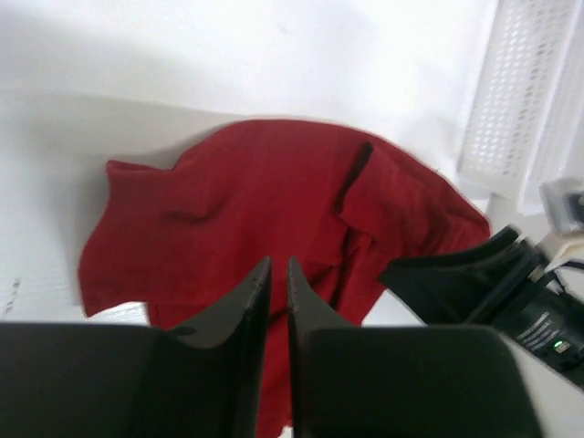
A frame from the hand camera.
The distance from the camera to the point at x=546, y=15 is 45.8 centimetres.
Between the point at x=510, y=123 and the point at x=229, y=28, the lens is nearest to the point at x=229, y=28.
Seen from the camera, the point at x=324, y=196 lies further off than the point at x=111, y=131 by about 10.8 centimetres.
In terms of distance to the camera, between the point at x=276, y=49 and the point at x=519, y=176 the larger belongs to the point at x=519, y=176.
